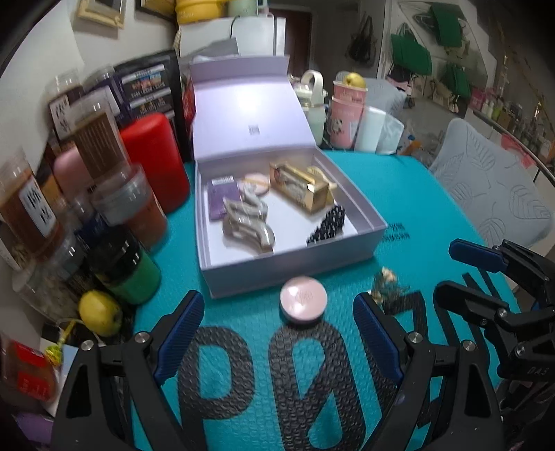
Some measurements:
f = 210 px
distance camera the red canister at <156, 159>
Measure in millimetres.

The red canister at <156, 159> sits about 257 millimetres away.

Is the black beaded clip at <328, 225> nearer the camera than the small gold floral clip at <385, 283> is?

No.

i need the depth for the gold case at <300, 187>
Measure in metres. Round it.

It's about 0.32 metres away.

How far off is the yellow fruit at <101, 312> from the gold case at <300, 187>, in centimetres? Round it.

They're about 32 centimetres apart.

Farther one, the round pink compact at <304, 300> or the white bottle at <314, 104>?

Probably the white bottle.

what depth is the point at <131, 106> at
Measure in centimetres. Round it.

Approximately 26 centimetres.

